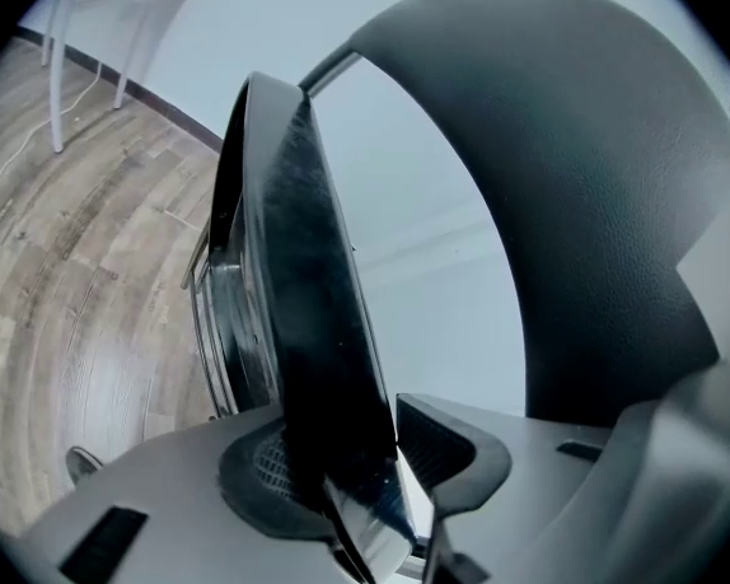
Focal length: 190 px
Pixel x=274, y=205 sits 0.083 m from the camera.
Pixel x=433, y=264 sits 0.794 m from the camera.
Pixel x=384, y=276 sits 0.942 m from the camera.
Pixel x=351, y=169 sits 0.927 m from the camera.
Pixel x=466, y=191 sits 0.793 m from the camera.
